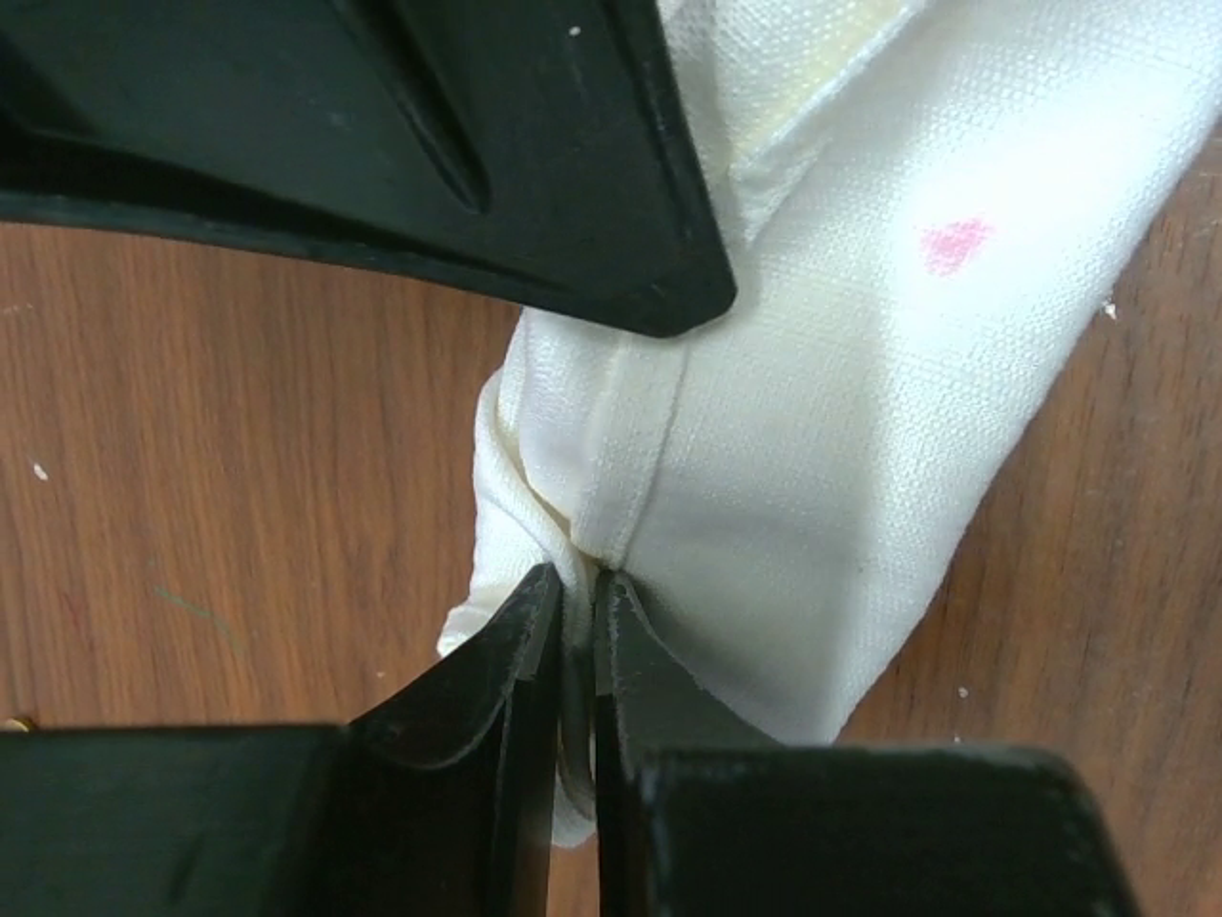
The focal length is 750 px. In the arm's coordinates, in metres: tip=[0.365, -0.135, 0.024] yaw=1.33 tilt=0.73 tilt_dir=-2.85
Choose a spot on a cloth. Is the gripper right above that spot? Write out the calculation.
Cloth: pixel (940, 176)
Going straight down, the gripper lands at: (606, 568)
Gap right in the picture: about 0.058 m
Gap up in the picture: about 0.074 m
Picture right, in the arm's axes = (cos(yaw), sin(yaw)) = (cos(1.33), sin(1.33)) = (0.238, 0.971)
Picture up, in the arm's axes = (-sin(yaw), cos(yaw)) = (-0.971, 0.238)
Move = gap right * picture right + gap up * picture up = 0.058 * (0.238, 0.971) + 0.074 * (-0.971, 0.238) = (-0.058, 0.074) m
Target = tip + move = (0.365, -0.135) + (-0.058, 0.074) = (0.307, -0.061) m
Length of the move = sqrt((-0.058)^2 + 0.074^2) = 0.094 m
Lined up (within 0.02 m)? 0.094 >= 0.02, so no
